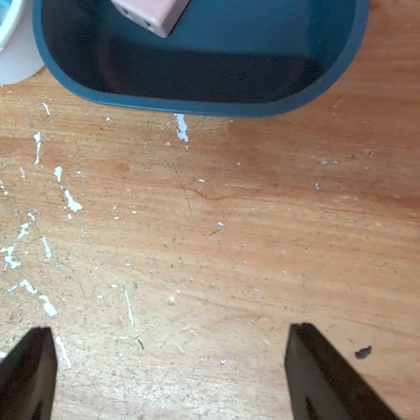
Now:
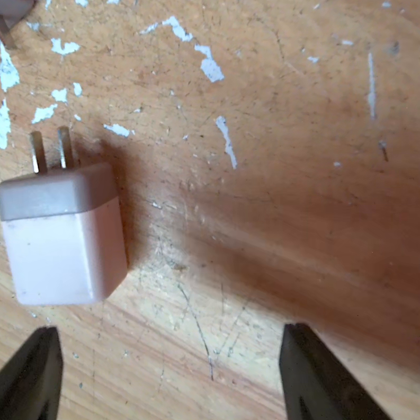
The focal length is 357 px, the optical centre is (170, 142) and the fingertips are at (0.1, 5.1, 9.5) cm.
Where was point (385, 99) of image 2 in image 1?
[136, 314]
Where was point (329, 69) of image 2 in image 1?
[108, 301]
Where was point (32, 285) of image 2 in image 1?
out of view
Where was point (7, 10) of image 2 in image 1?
out of view
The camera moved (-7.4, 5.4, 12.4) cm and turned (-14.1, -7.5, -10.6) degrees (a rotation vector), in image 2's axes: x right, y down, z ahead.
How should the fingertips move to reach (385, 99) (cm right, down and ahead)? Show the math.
Same point in image 1: (136, 314)
Lens distortion: small
With the camera's turn undone = (136, 314) rotated by (14.1, 7.5, 10.6) degrees = (163, 211)
Shift in x = 163 − 385 = -222 px
Pixels from centre = 163 − 170 = -7 px
Depth = (focal length × move right − pixels from centre × move ahead) / shift = (357 × (-7.4) − (-7) × 12.4) / (-222) = (-2641.8 − (-86.8)) / (-222) = -2555 / (-222) = 11.5 cm
Right of the camera = (x − centre x) × depth / focal length = (385 − 170) × 11.5 / 357 = 6.9 cm
Down from the camera = (y − centre y) × depth / focal length = (99 − 142) × 11.5 / 357 = -1.4 cm
From the fingertips = (right, down, depth) − fingertips = (6.9, -1.4, 11.5) − (0.1, 5.1, 9.5) = (6.8, -6.5, 2.0) cm
Between the fingers? no
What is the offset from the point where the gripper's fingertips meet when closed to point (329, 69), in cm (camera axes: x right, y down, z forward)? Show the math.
Same point in image 1: (108, 301)
Lens distortion: small
With the camera's turn undone = (108, 301) rotated by (14.1, 7.5, 10.6) degrees = (140, 194)
Shift in x = 140 − 329 = -189 px
Pixels from centre = 140 − 170 = -30 px
Depth = (focal length × move right − pixels from centre × move ahead) / shift = (357 × (-7.4) − (-30) × 12.4) / (-189) = (-2641.8 − (-372)) / (-189) = -2269.8 / (-189) = 12.0 cm
Right of the camera ≈ 5.4 cm
Down from the camera ≈ -2.3 cm
From the fingertips = (right, down, depth) − fingertips = (5.4, -2.3, 12.0) − (0.1, 5.1, 9.5) = (5.3, -7.4, 2.5) cm
Between the fingers? no
